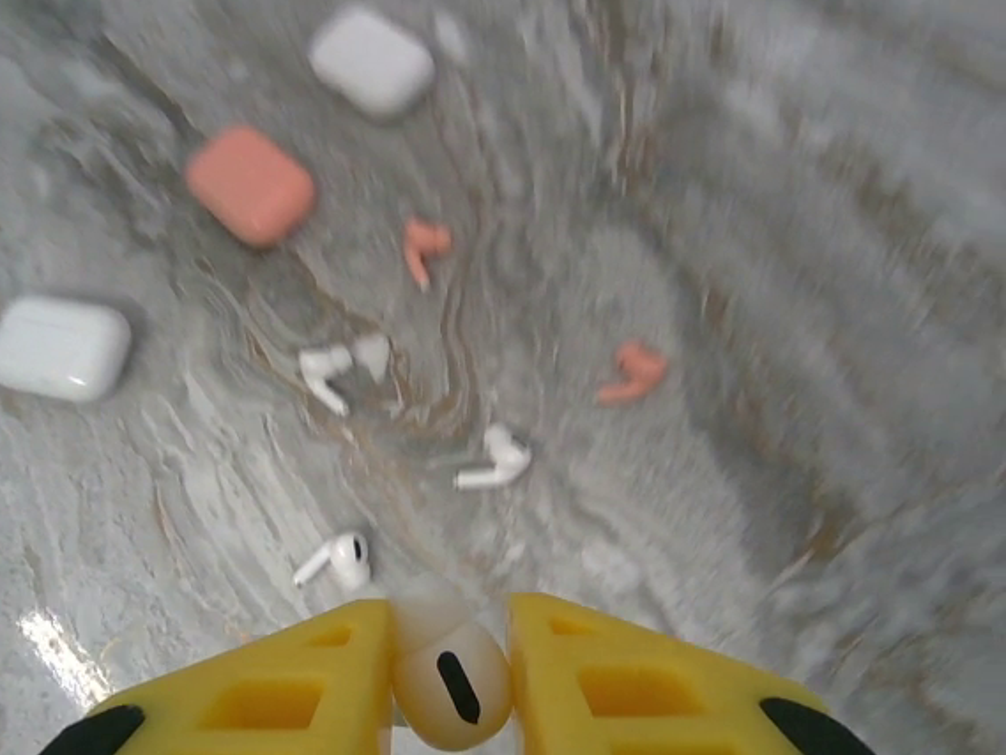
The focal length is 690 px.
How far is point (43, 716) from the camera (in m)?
0.270
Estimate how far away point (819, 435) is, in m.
0.281
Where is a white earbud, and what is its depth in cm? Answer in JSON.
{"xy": [347, 552], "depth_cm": 26.7}
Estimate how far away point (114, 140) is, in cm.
35.7
